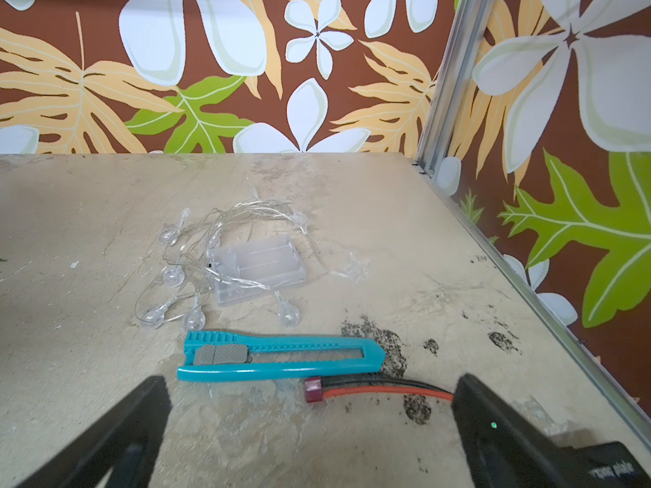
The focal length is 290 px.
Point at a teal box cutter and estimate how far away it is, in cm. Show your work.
Location: (219, 352)
Edges: (185, 356), (385, 356)
Size in the image = 385 − 185 = 200 px
Actual size ≈ 13.9 cm
Distance = focal length × actual size ÷ size in the image = 290 × 13.9 ÷ 200 = 20.2 cm
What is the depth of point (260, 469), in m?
0.17
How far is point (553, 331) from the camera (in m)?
0.24
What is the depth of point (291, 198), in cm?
37.6
